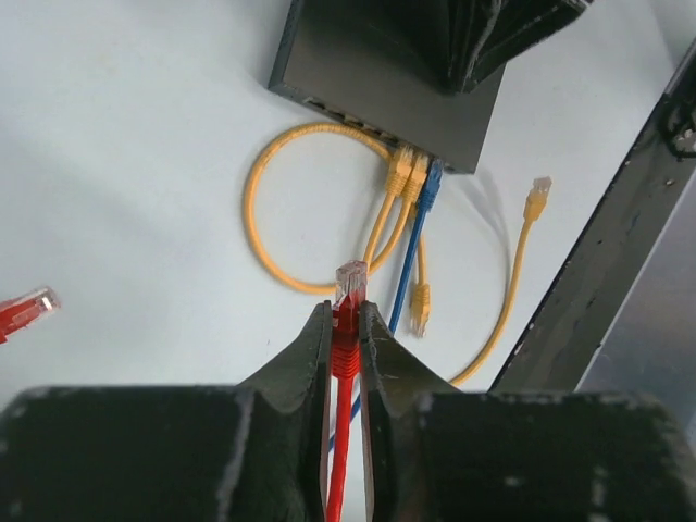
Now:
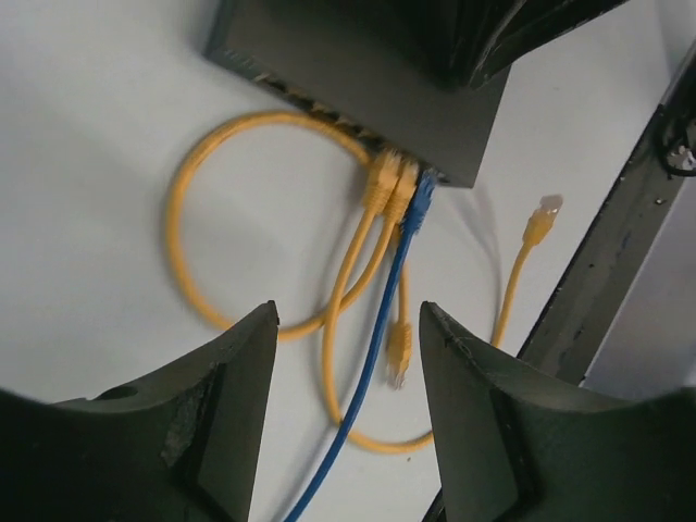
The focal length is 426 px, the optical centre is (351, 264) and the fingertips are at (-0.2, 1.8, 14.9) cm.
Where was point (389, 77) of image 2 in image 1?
[401, 92]
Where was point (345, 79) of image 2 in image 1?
[367, 97]
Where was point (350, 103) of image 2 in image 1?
[372, 113]
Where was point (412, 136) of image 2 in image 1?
[421, 135]
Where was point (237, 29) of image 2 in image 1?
[290, 69]
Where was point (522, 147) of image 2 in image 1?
[522, 138]
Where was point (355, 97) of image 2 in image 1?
[375, 108]
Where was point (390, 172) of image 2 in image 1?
[405, 163]
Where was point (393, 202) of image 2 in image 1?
[408, 187]
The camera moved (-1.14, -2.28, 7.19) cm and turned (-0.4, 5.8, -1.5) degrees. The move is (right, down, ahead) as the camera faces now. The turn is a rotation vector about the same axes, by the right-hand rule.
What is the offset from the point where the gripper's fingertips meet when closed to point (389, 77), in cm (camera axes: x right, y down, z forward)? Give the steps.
Same point in image 1: (401, 92)
Lens distortion: small
Corrected for the turn = (401, 92) rotated by (0.4, -5.8, 1.5) degrees = (362, 91)
Disparity in x = 362 - 389 = -27 px
Pixels from centre = 362 - 351 = 11 px
Depth = (focal length * move right - pixels from centre * move ahead) / disparity = (426 * (-1.14) - 11 * 7.19) / (-27) = (-485.64 - 79.09) / (-27) = -564.73 / (-27) = 20.9 cm
Right of the camera = (x - centre x) * depth / focal length = (389 - 351) * 20.9 / 426 = 1.9 cm
Down from the camera = (y - centre y) * depth / focal length = (77 - 264) * 20.9 / 426 = -9.2 cm
From the fingertips = (right, down, depth) - fingertips = (1.9, -9.2, 20.9) - (-0.2, 1.8, 14.9) = (2.1, -11.0, 6.0) cm
Between the fingers? no
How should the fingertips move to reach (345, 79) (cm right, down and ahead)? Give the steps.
Same point in image 1: (367, 97)
Lens distortion: small
Corrected for the turn = (367, 97) rotated by (0.4, -5.8, 1.5) degrees = (328, 93)
Disparity in x = 328 - 345 = -17 px
Pixels from centre = 328 - 351 = -23 px
Depth = (focal length * move right - pixels from centre * move ahead) / disparity = (426 * (-1.14) - (-23) * 7.19) / (-17) = (-485.64 - (-165.37)) / (-17) = -320.27 / (-17) = 18.8 cm
Right of the camera = (x - centre x) * depth / focal length = (345 - 351) * 18.8 / 426 = -0.3 cm
Down from the camera = (y - centre y) * depth / focal length = (79 - 264) * 18.8 / 426 = -8.2 cm
From the fingertips = (right, down, depth) - fingertips = (-0.3, -8.2, 18.8) - (-0.2, 1.8, 14.9) = (-0.1, -10.0, 3.9) cm
Between the fingers? no
